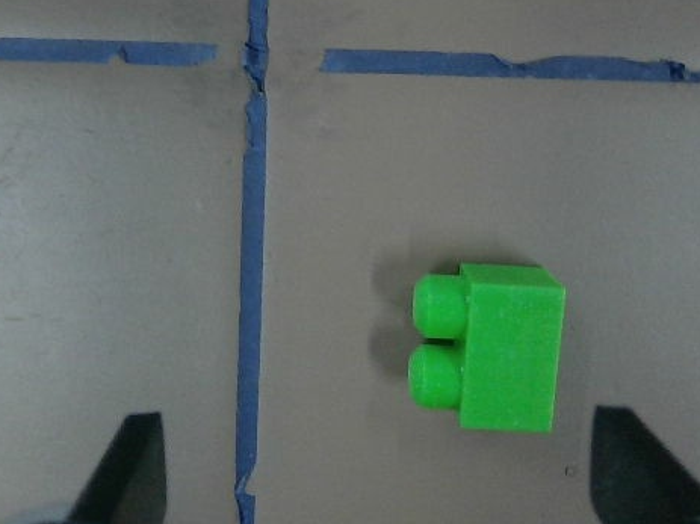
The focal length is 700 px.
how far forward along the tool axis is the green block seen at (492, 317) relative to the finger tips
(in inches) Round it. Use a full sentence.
The gripper's remaining advance to be level with the green block seen at (492, 317) is 5 inches.

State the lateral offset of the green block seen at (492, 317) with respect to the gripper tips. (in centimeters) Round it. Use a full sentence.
The side offset from the fingertips to the green block seen at (492, 317) works out to 6 centimeters to the right.

